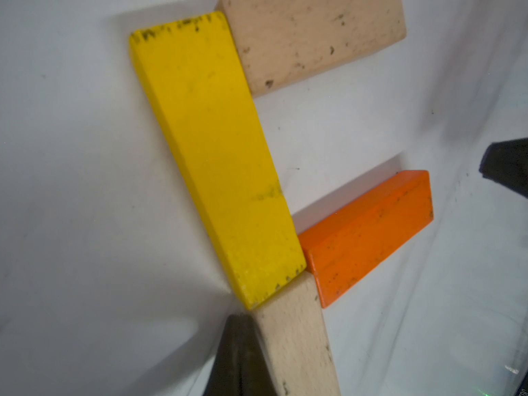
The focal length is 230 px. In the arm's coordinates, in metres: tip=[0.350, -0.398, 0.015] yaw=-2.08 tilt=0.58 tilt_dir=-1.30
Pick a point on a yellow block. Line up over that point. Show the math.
Yellow block: at (216, 160)
Spot straight below the gripper: (237, 326)
Gap right in the image ~ -0.015 m
Gap up in the image ~ 0.063 m
Image right, in the arm's axes = (cos(yaw), sin(yaw)) = (cos(-2.08), sin(-2.08)) = (-0.487, -0.873)
Image up, in the arm's axes = (-sin(yaw), cos(yaw)) = (0.873, -0.487)
Move = gap right * image right + gap up * image up = -0.015 * (-0.487, -0.873) + 0.063 * (0.873, -0.487) = (0.062, -0.018) m
Goal = tip + move = (0.350, -0.398) + (0.062, -0.018) = (0.412, -0.416) m
Distance to move = sqrt(0.062**2 + (-0.018)**2) = 0.065 m
Lined up before the move (within 0.02 m)? 0.065 >= 0.02, so no
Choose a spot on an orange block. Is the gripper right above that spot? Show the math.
Orange block: at (369, 234)
Spot straight below the gripper: (237, 326)
Gap right in the image ~ 0.060 m
Gap up in the image ~ 0.034 m
Image right, in the arm's axes = (cos(yaw), sin(yaw)) = (cos(-2.08), sin(-2.08)) = (-0.487, -0.873)
Image up, in the arm's axes = (-sin(yaw), cos(yaw)) = (0.873, -0.487)
Move = gap right * image right + gap up * image up = 0.060 * (-0.487, -0.873) + 0.034 * (0.873, -0.487) = (0.000, -0.069) m
Goal = tip + move = (0.350, -0.398) + (0.000, -0.069) = (0.350, -0.467) m
Distance to move = sqrt(0.000**2 + (-0.069)**2) = 0.069 m
Lined up (within 0.02 m)? 0.069 >= 0.02, so no
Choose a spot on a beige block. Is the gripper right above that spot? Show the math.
Beige block: at (315, 39)
Spot straight below the gripper: (237, 326)
Gap right in the image ~ 0.023 m
Gap up in the image ~ 0.105 m
Image right, in the arm's axes = (cos(yaw), sin(yaw)) = (cos(-2.08), sin(-2.08)) = (-0.487, -0.873)
Image up, in the arm's axes = (-sin(yaw), cos(yaw)) = (0.873, -0.487)
Move = gap right * image right + gap up * image up = 0.023 * (-0.487, -0.873) + 0.105 * (0.873, -0.487) = (0.080, -0.071) m
Goal = tip + move = (0.350, -0.398) + (0.080, -0.071) = (0.430, -0.469) m
Distance to move = sqrt(0.080**2 + (-0.071)**2) = 0.107 m
Lined up (within 0.02 m)? 0.107 >= 0.02, so no
